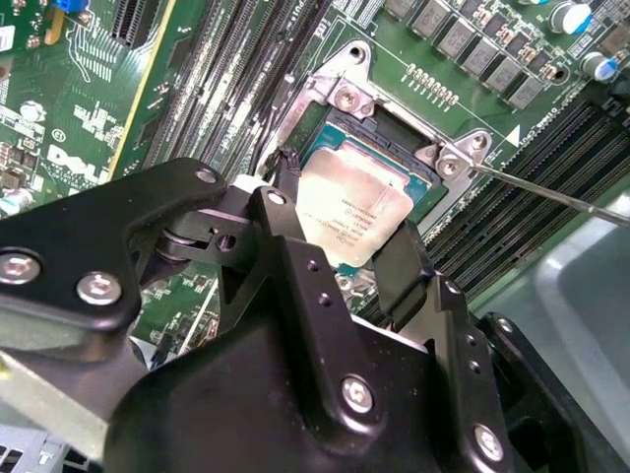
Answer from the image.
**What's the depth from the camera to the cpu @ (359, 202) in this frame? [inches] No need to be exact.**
6 inches

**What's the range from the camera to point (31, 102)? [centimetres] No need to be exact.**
15 centimetres

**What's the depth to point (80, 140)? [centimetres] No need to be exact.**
15 centimetres

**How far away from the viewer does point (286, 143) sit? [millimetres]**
150 millimetres

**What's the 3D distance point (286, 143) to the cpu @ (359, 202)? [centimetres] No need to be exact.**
4 centimetres

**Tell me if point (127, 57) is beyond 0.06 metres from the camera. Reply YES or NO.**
YES

